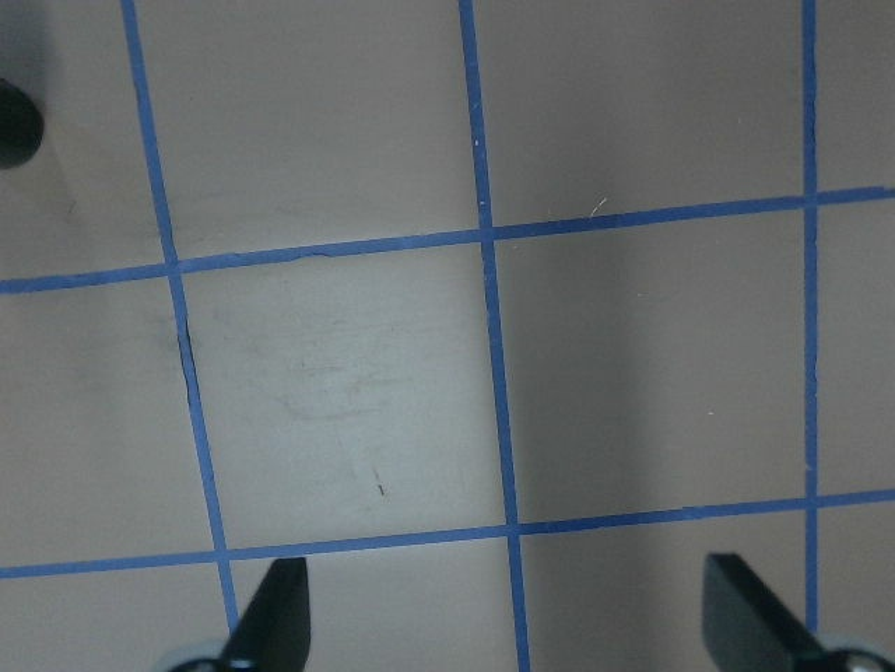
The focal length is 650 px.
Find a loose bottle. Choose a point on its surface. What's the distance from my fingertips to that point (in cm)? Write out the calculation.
Where the fingertips would meet: pixel (501, 571), depth ≈ 16.0 cm
Loose bottle: pixel (16, 118), depth ≈ 45.2 cm
Forward = object depth - fingertip depth = 45.2 - 16.0 = 29.2 cm
Right of the fingertips ≈ -32.0 cm
Down from the fingertips ≈ -21.1 cm
Total distance = √(forward² + right² + down²) = √(29.2² + (-32.0)² + (-21.1)²) = 48.2 cm
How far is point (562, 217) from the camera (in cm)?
48.4
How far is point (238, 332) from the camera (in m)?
0.503
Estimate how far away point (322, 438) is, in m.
0.516
